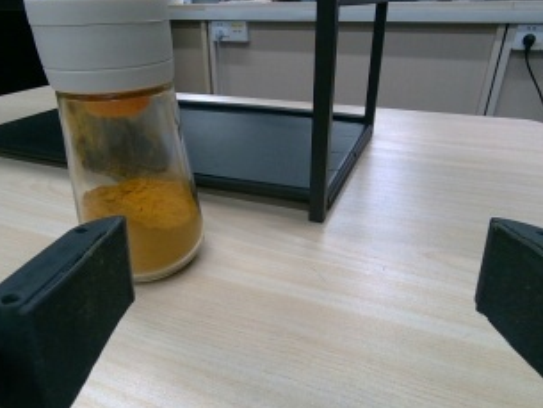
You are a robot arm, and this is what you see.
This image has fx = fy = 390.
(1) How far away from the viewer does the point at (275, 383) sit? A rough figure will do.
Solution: 6 inches
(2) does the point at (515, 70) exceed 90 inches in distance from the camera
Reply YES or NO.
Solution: NO
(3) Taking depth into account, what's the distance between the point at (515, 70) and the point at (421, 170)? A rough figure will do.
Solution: 50 inches
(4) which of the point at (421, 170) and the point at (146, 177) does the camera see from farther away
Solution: the point at (421, 170)
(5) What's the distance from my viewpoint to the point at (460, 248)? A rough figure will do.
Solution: 9 inches
